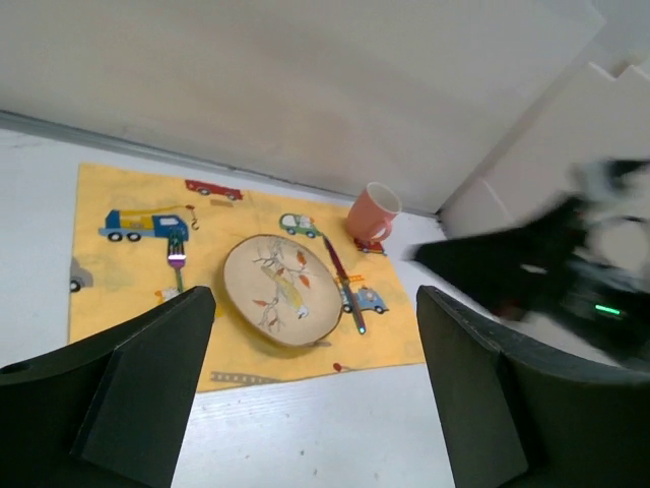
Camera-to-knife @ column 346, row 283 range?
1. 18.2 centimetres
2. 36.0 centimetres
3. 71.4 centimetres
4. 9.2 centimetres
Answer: 3
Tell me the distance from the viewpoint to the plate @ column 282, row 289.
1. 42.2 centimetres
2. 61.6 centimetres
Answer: 2
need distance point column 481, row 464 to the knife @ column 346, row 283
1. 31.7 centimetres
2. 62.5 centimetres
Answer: 2
